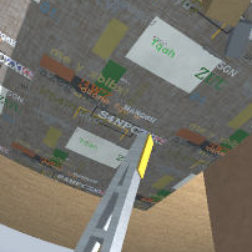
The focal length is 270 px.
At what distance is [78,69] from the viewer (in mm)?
433

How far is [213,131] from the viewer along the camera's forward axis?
503 millimetres

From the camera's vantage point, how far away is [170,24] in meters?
0.35

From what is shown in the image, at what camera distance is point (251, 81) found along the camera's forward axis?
404mm

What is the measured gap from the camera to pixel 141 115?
490mm

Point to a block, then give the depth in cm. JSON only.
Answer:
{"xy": [238, 39], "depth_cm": 33.5}
